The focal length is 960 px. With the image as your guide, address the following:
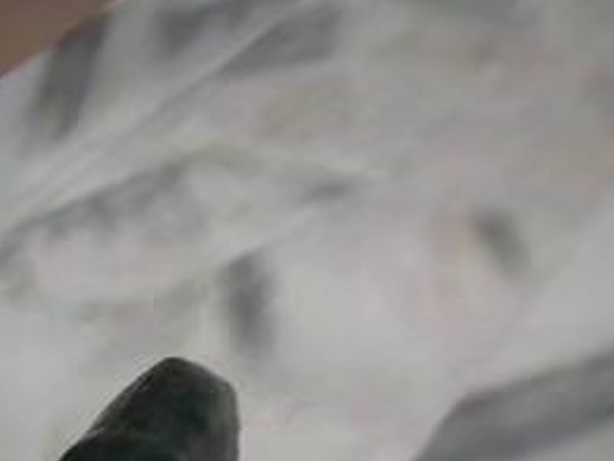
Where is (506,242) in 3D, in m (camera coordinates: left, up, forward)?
(-0.217, -0.013, 1.028)

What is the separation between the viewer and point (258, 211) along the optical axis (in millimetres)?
1152

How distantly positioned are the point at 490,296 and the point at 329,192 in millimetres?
262

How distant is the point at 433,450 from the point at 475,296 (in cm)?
18.8

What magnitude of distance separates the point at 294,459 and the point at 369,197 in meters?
0.361

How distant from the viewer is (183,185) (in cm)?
121.5

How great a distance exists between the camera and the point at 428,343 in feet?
3.115

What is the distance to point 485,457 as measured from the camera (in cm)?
84.7

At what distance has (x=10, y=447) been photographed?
3.155 ft

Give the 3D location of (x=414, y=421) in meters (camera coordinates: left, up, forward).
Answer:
(-0.102, -0.182, 0.890)

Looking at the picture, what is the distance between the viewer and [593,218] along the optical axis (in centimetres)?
102.6

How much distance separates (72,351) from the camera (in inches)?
40.99

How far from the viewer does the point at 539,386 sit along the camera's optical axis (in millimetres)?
887

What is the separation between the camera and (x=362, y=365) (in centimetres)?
94.9

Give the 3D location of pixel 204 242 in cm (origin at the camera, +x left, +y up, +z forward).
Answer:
(11.9, -1.6, 112.9)

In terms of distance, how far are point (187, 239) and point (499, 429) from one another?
1.486 ft
